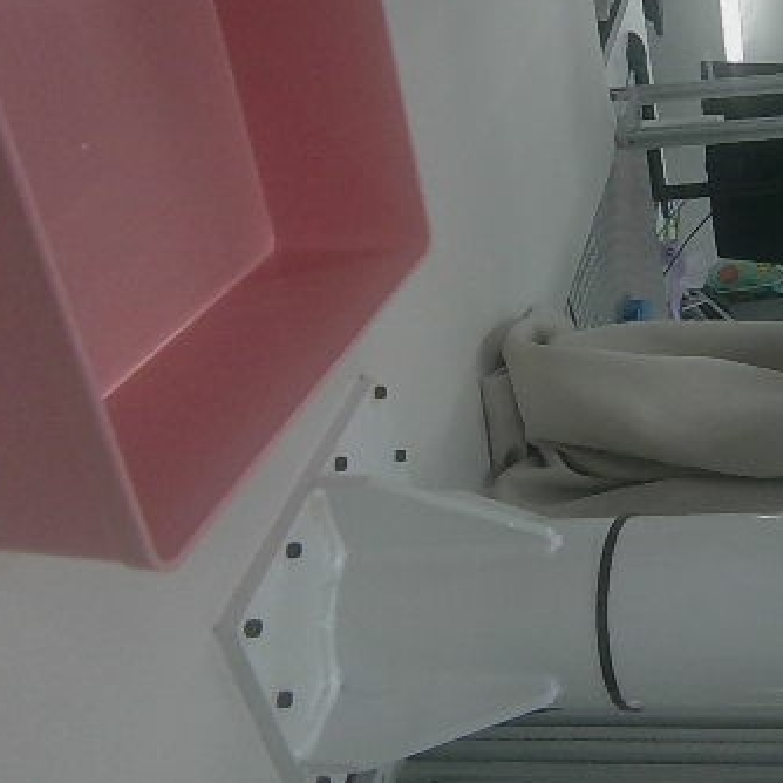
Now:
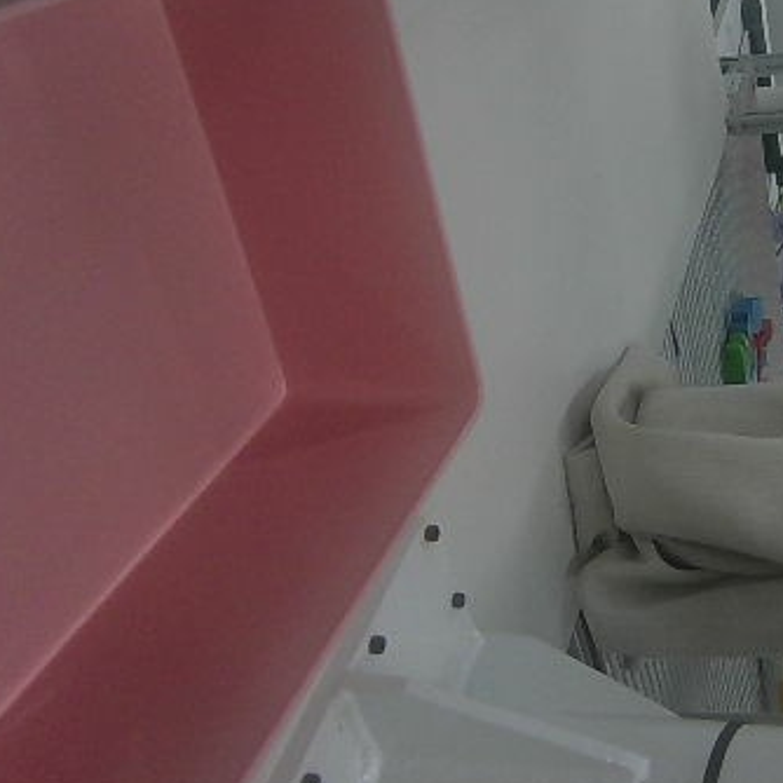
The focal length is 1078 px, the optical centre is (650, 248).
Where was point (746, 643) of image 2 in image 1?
hidden
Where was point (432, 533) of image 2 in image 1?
[380, 391]
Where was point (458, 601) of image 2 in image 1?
[400, 456]
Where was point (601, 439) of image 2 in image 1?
[512, 365]
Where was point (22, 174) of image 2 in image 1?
[110, 30]
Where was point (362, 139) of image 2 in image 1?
[344, 34]
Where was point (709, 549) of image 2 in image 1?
[605, 457]
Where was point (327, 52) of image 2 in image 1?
out of view
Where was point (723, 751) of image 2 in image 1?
[617, 530]
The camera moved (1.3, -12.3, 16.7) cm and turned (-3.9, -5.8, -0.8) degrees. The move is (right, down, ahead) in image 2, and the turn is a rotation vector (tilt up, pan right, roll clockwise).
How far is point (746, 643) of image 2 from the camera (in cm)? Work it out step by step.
Same point in image 1: hidden, so can't triangulate
Depth ≈ 89.6 cm
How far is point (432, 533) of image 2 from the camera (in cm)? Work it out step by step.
Same point in image 1: (380, 391)
Lens distortion: small
Corrected for the turn = (380, 391) rotated by (3.9, 5.8, 0.8) degrees = (493, 312)
Shift in y = 312 − 533 = -221 px
Pixels from centre = 312 − 248 = 64 px
Depth = (focal length × move down − pixels from centre × move ahead) / shift = (1078 × (-12.3) − 64 × 16.7) / (-221) = (-13259.4 − 1068.8) / (-221) = -14328.2 / (-221) = 64.8 cm
